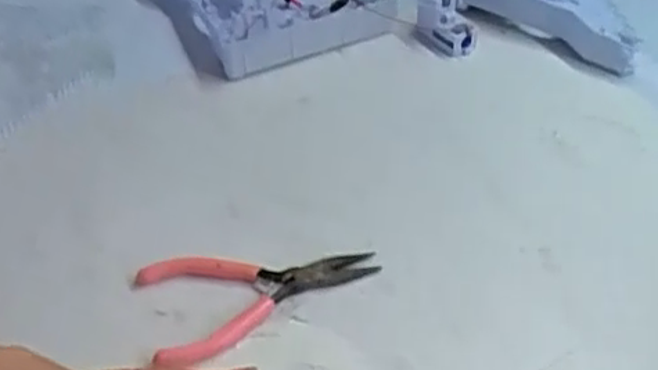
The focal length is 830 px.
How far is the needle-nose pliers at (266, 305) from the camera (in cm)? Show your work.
Edge pixels: (152, 361), (374, 253)
True span parallel to the image plane ≈ 12.7 cm
Apparent span = √((374 - 152)² + (361 - 253)²) = 247 px
Depth = focal length · true span / apparent span = 830 · 12.7 / 247 = 42.7 cm
